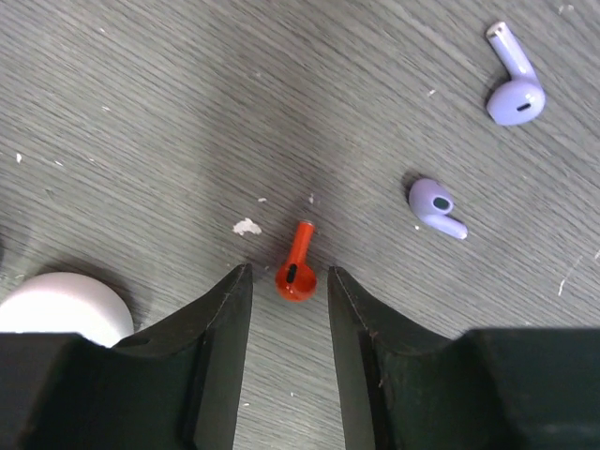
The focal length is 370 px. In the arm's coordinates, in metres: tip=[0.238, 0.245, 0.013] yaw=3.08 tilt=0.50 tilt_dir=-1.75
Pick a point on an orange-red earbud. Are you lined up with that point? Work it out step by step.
Orange-red earbud: pixel (294, 278)
Spot straight below the gripper: (289, 273)
Error right in the image ~ 0.001 m
Error up in the image ~ 0.001 m
Image right, in the arm's axes = (cos(yaw), sin(yaw)) = (cos(3.08), sin(3.08)) = (-0.998, 0.062)
Image up, in the arm's axes = (-sin(yaw), cos(yaw)) = (-0.062, -0.998)
Move = error right * image right + error up * image up = 0.001 * (-0.998, 0.062) + 0.001 * (-0.062, -0.998) = (-0.001, -0.001) m
Goal = tip + move = (0.238, 0.245) + (-0.001, -0.001) = (0.237, 0.244) m
Distance to move = sqrt((-0.001)**2 + (-0.001)**2) = 0.001 m
Lined up (within 0.02 m)? 0.001 < 0.02, so yes
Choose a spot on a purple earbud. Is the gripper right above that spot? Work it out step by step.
Purple earbud: pixel (517, 102)
Spot straight below the gripper: (289, 273)
Error right in the image ~ 0.074 m
Error up in the image ~ 0.066 m
Image right, in the arm's axes = (cos(yaw), sin(yaw)) = (cos(3.08), sin(3.08)) = (-0.998, 0.062)
Image up, in the arm's axes = (-sin(yaw), cos(yaw)) = (-0.062, -0.998)
Move = error right * image right + error up * image up = 0.074 * (-0.998, 0.062) + 0.066 * (-0.062, -0.998) = (-0.078, -0.061) m
Goal = tip + move = (0.238, 0.245) + (-0.078, -0.061) = (0.160, 0.184) m
Distance to move = sqrt((-0.078)**2 + (-0.061)**2) = 0.099 m
Lined up (within 0.02 m)? 0.099 >= 0.02, so no
